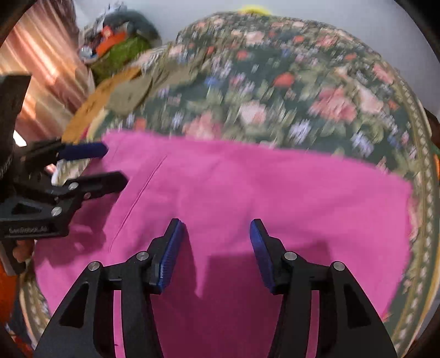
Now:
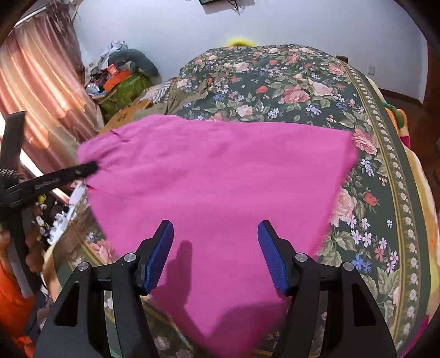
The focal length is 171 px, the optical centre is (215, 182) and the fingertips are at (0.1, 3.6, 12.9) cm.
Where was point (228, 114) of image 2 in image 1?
[225, 116]
